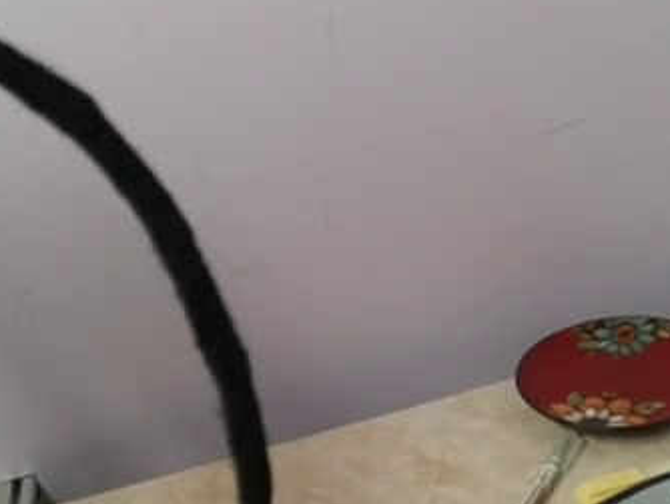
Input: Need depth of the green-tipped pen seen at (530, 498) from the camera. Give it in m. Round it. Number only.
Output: 0.66
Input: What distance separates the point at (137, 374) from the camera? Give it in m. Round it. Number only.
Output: 0.80
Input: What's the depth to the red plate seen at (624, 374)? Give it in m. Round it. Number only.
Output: 0.77
